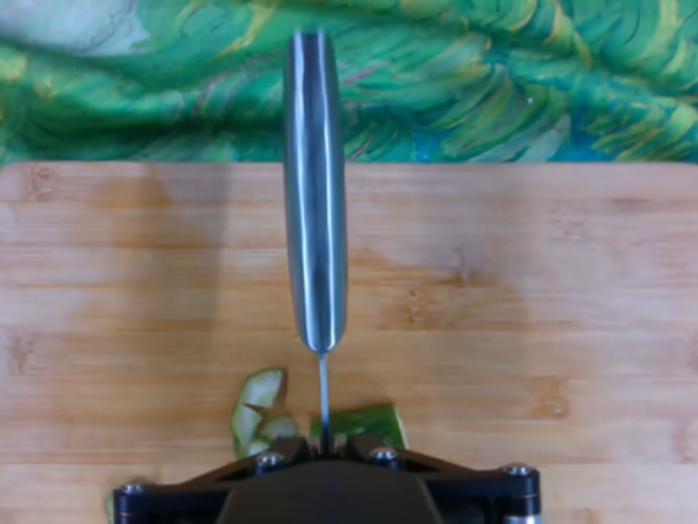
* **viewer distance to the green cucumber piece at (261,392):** 30.3 cm
